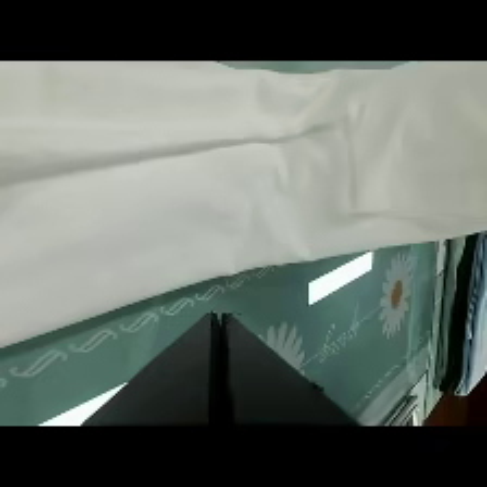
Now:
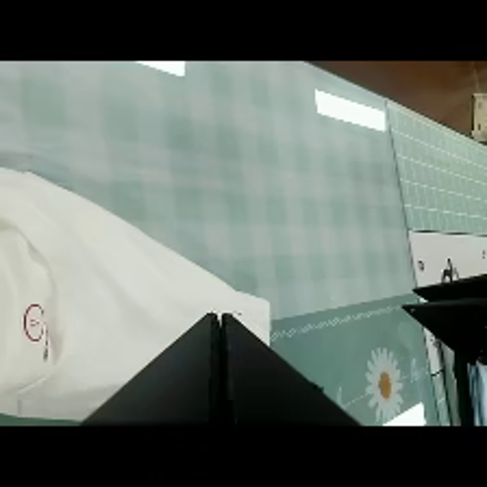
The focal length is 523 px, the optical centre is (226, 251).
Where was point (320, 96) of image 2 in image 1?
out of view
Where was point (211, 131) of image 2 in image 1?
out of view
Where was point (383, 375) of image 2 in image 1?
[397, 283]
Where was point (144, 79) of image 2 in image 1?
out of view
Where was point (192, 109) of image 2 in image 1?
out of view
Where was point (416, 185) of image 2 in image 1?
out of view
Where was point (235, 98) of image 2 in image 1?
out of view
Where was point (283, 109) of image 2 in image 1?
out of view
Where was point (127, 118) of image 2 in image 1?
out of view
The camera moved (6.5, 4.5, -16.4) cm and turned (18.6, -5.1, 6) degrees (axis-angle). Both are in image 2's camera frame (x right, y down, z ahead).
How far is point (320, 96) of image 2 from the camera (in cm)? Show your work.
Match in image 1: out of view, so can't triangulate
Estimated depth ~ 79.8 cm
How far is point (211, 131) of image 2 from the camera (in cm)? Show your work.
Match in image 1: out of view, so can't triangulate
Estimated depth ~ 59.7 cm
